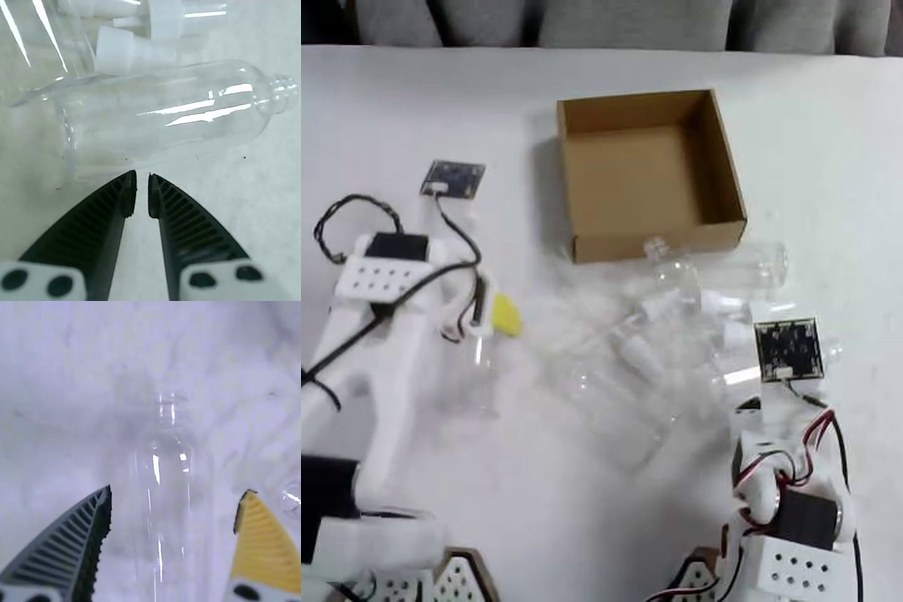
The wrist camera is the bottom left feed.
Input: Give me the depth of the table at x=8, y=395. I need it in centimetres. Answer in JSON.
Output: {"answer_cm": 14.7}
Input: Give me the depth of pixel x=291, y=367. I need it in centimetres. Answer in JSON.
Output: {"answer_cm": 15.2}
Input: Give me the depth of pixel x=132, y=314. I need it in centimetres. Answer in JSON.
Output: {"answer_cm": 14.2}
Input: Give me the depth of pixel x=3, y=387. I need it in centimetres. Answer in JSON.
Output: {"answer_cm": 14.6}
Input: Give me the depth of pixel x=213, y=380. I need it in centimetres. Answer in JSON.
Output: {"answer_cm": 15.2}
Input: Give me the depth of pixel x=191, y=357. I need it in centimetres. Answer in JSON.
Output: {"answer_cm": 14.8}
